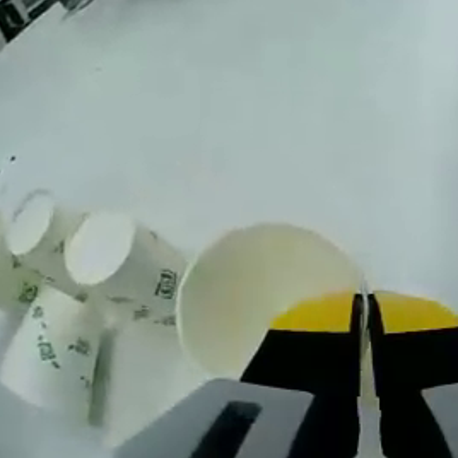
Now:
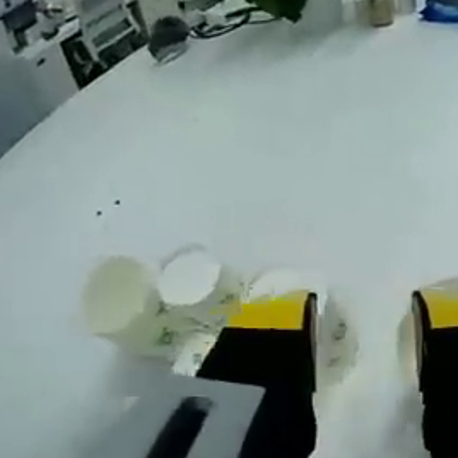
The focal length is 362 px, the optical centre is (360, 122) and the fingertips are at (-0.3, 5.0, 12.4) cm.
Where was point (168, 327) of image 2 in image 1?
[29, 281]
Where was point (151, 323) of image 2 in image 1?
[9, 277]
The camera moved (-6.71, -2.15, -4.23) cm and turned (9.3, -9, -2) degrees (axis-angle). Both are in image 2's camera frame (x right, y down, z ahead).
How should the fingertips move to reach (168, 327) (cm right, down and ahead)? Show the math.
Same point in image 1: (29, 281)
Lens distortion: too large to triangulate
Depth ≈ 21.7 cm
Right of the camera ≈ -14.8 cm
Down from the camera ≈ 15.8 cm
From the fingertips = (right, down, depth) - fingertips = (-14.8, 15.8, 21.7) - (-0.3, 5.0, 12.4) = (-14.5, 10.8, 9.3) cm
Between the fingers? no
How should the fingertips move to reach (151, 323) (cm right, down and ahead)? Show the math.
Same point in image 1: (9, 277)
Lens distortion: too large to triangulate
Depth ≈ 19.8 cm
Right of the camera ≈ -15.0 cm
Down from the camera ≈ 14.5 cm
From the fingertips = (right, down, depth) - fingertips = (-15.0, 14.5, 19.8) - (-0.3, 5.0, 12.4) = (-14.7, 9.5, 7.4) cm
Between the fingers? no
